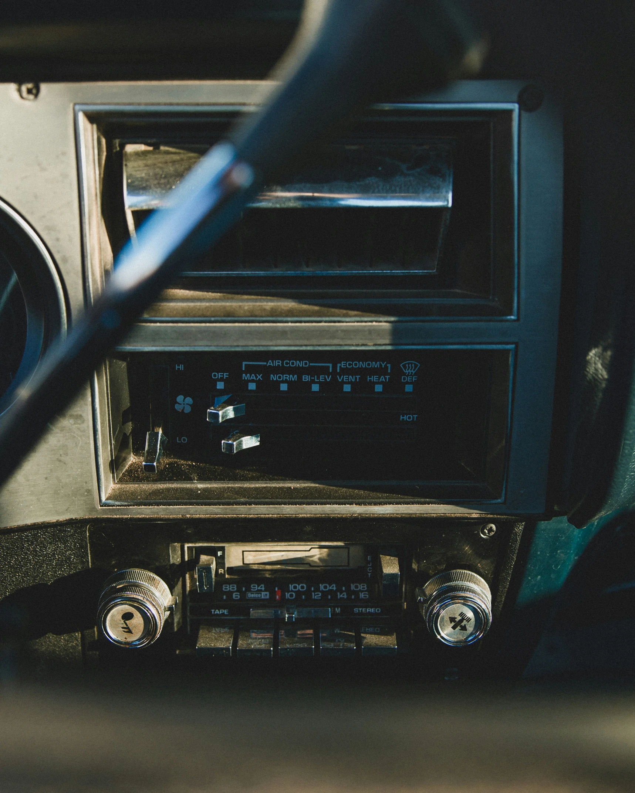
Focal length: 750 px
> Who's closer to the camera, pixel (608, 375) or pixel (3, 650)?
pixel (608, 375)
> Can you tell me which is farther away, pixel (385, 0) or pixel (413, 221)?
pixel (413, 221)
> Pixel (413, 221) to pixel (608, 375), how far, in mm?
99 mm
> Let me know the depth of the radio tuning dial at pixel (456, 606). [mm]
327 mm
